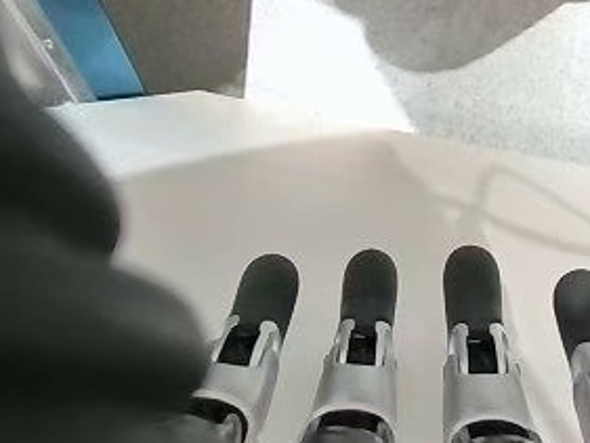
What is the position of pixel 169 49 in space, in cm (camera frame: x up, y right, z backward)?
(16.2, -11.8, -63.8)

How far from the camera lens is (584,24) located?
0.497 m

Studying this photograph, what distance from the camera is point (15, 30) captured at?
0.392m

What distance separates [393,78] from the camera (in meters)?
0.568

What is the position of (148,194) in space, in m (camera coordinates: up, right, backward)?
(0.011, -0.065, -0.291)

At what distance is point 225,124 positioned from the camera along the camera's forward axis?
429 millimetres

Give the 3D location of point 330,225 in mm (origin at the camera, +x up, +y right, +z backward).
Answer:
(-2, 16, -276)

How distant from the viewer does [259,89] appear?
24.39 inches

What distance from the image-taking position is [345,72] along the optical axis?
584 millimetres

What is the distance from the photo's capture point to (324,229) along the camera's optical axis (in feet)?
0.893

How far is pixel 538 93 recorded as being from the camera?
0.524 m

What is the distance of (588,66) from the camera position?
1.651 ft
